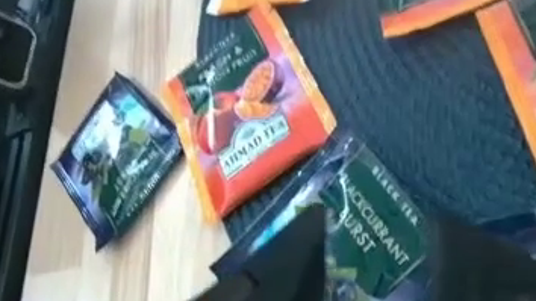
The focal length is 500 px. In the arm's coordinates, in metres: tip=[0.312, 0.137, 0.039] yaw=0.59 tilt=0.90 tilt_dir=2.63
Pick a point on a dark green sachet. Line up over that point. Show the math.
Dark green sachet: at (373, 277)
Where the gripper would land: (445, 266)
Gap right in the picture ≈ -0.023 m
Gap up in the picture ≈ -0.002 m
Picture right, in the arm's axes = (cos(yaw), sin(yaw)) = (cos(0.59), sin(0.59)) = (0.831, 0.556)
Picture up, in the arm's axes = (-sin(yaw), cos(yaw)) = (-0.556, 0.831)
Move = gap right * picture right + gap up * picture up = -0.023 * (0.831, 0.556) + (-0.002) * (-0.556, 0.831) = (-0.018, -0.014) m
Goal = tip + move = (0.312, 0.137) + (-0.018, -0.014) = (0.294, 0.123) m
Distance to move = sqrt((-0.018)^2 + (-0.014)^2) = 0.023 m
Lined up already (within 0.02 m)? 0.023 >= 0.02, so no
